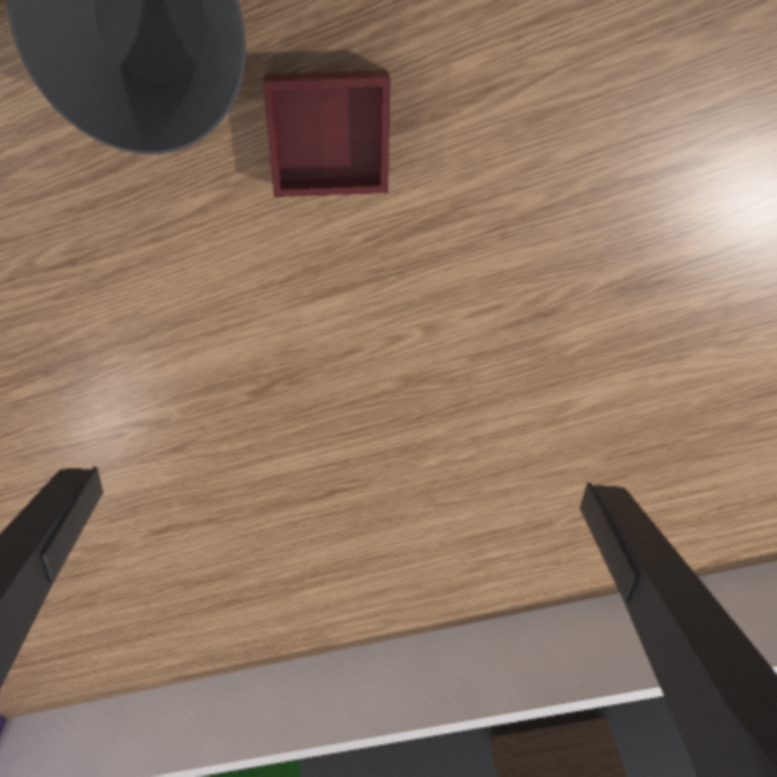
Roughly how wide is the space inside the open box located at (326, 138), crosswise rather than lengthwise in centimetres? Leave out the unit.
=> 5
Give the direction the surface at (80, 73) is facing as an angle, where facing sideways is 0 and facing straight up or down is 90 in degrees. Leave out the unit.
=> 28
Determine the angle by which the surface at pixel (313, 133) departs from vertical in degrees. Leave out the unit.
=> 90
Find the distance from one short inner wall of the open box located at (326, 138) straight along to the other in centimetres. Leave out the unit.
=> 6
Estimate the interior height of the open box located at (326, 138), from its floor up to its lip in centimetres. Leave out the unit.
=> 2
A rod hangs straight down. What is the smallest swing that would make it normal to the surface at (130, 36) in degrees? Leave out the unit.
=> 0
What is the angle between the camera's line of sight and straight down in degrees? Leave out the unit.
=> 38
